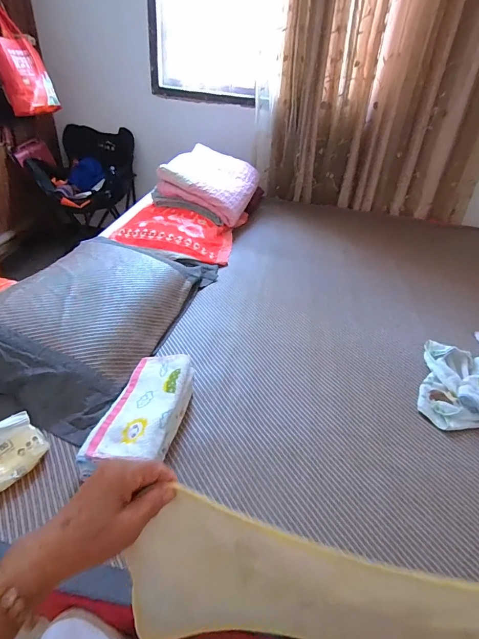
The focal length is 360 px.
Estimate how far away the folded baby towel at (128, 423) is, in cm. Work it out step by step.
Edges: (171, 355), (84, 477)
Physical size: about 28.4 cm
Size in the image = sqrt((171 - 84)^2 + (477 - 355)^2) = 150 px
Depth = focal length * physical size / size in the image = 360 * 28.4 / 150 = 68.2 cm
